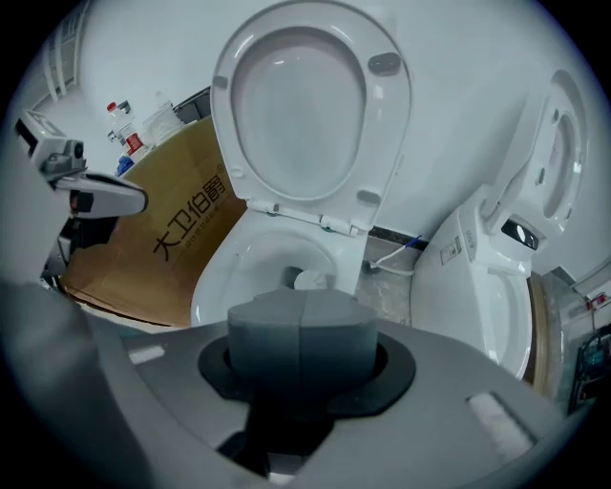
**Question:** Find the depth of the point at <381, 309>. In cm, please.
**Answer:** The point at <381, 309> is at a depth of 58.7 cm.

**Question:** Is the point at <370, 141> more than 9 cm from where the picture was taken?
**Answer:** yes

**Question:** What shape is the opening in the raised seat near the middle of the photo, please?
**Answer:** The opening in the raised seat is oval.

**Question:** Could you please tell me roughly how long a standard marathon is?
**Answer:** A standard marathon is about 42.2 kilometres long.

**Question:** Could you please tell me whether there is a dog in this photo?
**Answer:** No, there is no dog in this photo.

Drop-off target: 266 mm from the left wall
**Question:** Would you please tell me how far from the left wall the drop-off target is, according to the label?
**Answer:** The label puts the drop-off target 266 mm from the left wall.

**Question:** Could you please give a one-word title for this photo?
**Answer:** Toilets

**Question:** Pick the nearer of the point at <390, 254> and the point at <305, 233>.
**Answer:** Of the point at <390, 254> and the point at <305, 233>, nearest the camera position is the point at <305, 233>.

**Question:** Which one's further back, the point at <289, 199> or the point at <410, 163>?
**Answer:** Checking the point at <289, 199> against the point at <410, 163>, the farther from the camera turns out to be the point at <410, 163>.

